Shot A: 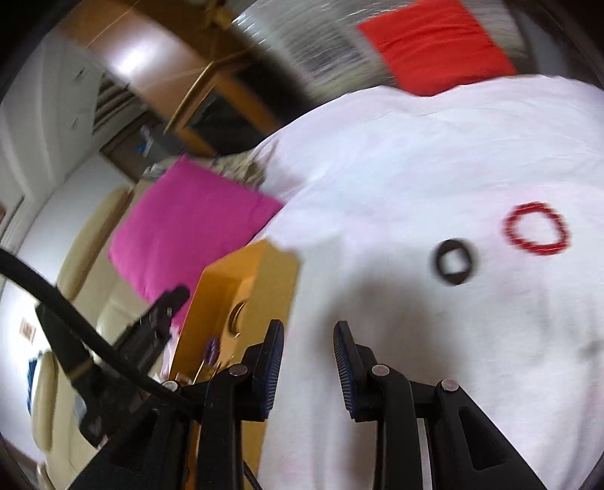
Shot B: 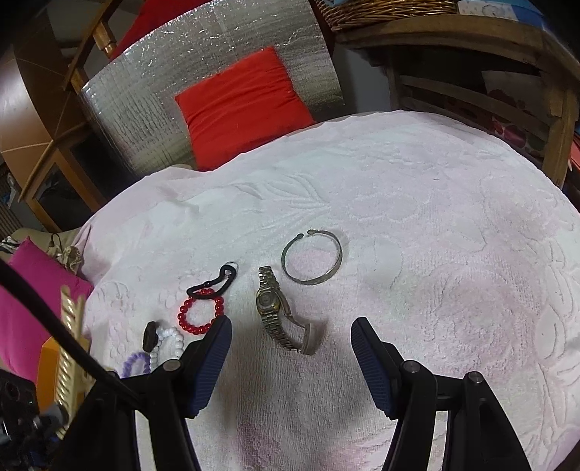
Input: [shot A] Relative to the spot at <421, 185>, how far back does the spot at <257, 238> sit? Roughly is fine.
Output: Relative to the camera, the spot at <257, 238> is deeper than the spot at <421, 185> by 232 mm.
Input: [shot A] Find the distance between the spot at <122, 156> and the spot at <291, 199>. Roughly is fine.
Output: A string stretched from the spot at <122, 156> to the spot at <291, 199> would measure 4653 mm.
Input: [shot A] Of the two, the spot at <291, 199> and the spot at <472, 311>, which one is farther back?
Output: Comparing the spot at <291, 199> with the spot at <472, 311>, the object at greater depth is the spot at <291, 199>.
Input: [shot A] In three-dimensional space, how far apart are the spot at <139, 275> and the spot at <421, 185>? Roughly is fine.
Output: The estimated distance from the spot at <421, 185> to the spot at <139, 275> is 577 mm.
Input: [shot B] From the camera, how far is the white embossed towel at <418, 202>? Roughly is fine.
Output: The distance from the camera to the white embossed towel at <418, 202> is 248 mm.
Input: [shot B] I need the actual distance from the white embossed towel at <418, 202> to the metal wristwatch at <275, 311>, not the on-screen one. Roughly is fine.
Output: Taking depth into account, the white embossed towel at <418, 202> and the metal wristwatch at <275, 311> are 204 mm apart.
